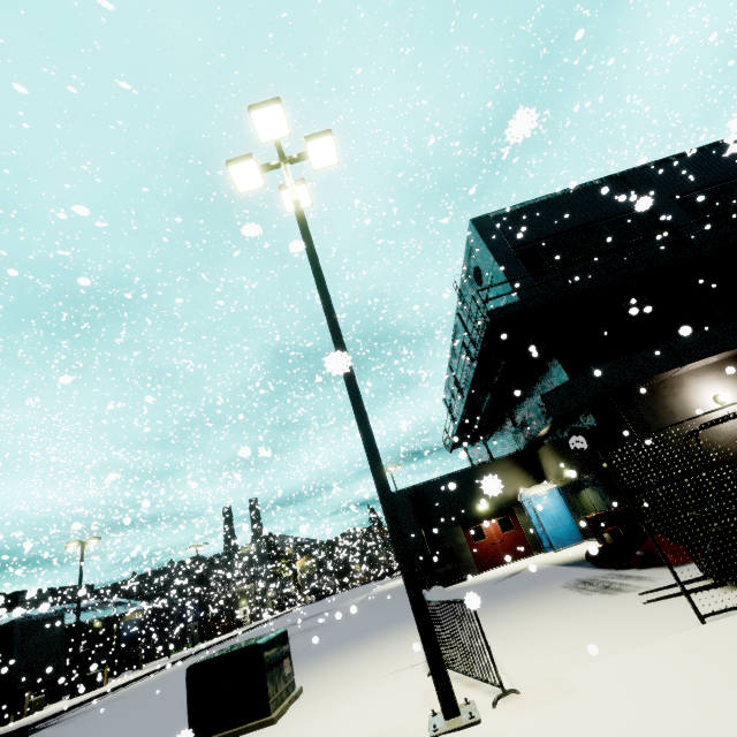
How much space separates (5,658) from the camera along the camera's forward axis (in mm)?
16422

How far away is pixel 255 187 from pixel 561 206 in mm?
16189

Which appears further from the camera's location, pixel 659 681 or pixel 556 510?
pixel 556 510

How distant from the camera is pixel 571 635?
18.5 feet

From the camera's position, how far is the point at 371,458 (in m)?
5.02

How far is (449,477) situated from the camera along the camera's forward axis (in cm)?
2095

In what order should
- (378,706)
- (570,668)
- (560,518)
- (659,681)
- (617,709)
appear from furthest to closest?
(560,518) → (378,706) → (570,668) → (659,681) → (617,709)

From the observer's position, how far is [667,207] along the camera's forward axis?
17.3m

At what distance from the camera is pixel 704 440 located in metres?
12.8

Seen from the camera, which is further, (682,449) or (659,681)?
(682,449)

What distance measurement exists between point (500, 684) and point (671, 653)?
5.69 ft

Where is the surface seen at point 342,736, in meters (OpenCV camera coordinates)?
(-0.30, 4.32, 4.33)

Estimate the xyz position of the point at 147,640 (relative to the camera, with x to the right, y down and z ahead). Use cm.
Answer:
(-2815, 3476, 4703)

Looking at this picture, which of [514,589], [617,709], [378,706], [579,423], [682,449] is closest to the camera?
[617,709]

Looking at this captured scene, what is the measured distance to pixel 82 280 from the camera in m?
5.89

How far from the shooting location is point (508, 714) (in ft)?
11.7

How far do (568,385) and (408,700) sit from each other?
11.8 m

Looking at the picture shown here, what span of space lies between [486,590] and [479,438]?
16.4 m

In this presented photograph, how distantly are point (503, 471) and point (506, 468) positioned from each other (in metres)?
0.24

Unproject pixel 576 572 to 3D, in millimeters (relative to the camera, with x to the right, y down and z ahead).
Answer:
(5909, 5811, 10477)

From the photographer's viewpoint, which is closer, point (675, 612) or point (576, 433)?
point (675, 612)

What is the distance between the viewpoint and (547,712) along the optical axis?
3.36 meters

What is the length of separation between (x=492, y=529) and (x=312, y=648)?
11548 mm
